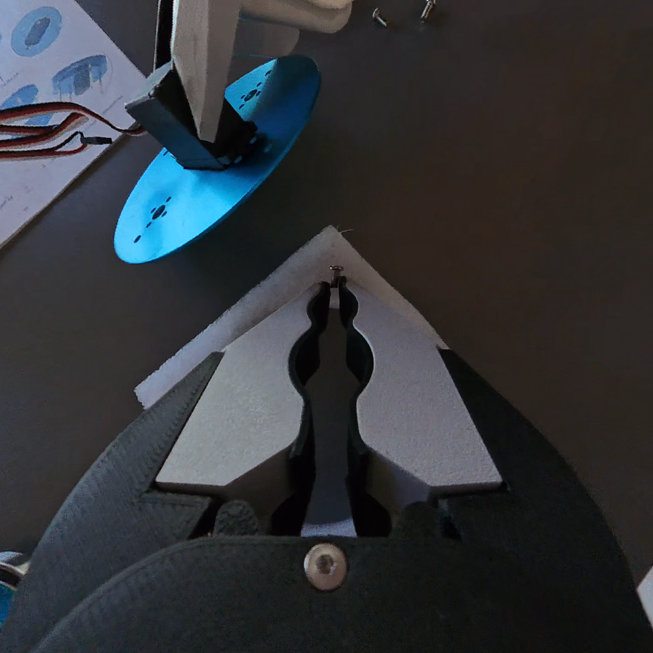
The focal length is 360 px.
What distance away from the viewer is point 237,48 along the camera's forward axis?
0.159 metres

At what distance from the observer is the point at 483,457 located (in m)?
0.069

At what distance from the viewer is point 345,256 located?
167 mm

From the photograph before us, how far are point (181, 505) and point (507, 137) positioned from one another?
0.189m

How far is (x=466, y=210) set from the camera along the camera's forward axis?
160mm

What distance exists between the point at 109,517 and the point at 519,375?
0.464 ft

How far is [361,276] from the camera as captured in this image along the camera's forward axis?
0.539ft

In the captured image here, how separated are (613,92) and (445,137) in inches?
2.95

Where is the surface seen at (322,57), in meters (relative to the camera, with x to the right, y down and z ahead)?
(-0.001, -0.148, 0.192)

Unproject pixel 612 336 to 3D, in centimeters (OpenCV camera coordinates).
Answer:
(11.4, 0.3, 13.9)

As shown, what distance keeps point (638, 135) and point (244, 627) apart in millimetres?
215

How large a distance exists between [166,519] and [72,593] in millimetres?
14

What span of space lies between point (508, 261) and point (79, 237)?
22.6 centimetres

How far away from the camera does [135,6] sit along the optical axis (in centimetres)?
22.9

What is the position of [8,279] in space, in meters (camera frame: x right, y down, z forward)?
(-0.181, -0.028, 0.211)

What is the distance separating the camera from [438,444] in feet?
0.233

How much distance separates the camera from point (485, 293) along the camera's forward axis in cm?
15.2

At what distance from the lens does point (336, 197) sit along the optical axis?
6.91 inches
